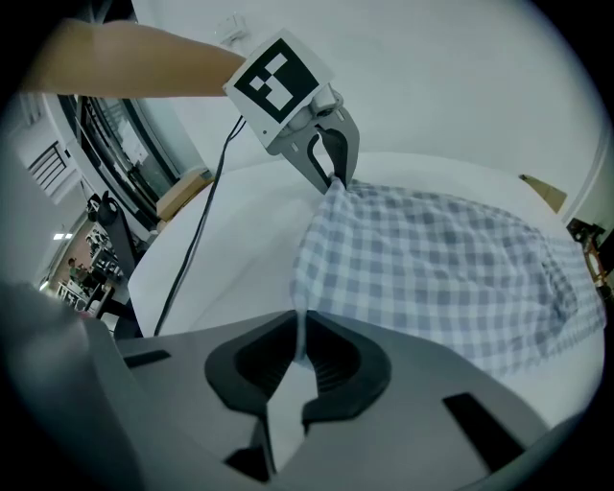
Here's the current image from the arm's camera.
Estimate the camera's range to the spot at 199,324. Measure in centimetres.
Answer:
Close to 14.7 centimetres.
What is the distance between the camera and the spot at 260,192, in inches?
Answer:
The depth is 13.0 inches.
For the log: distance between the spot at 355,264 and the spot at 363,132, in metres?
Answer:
That's roughly 0.455 metres.
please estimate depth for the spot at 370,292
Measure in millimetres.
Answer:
Around 127 millimetres.
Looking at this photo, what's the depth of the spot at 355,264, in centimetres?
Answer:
Approximately 14.4 centimetres.
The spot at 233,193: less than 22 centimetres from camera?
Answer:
No.
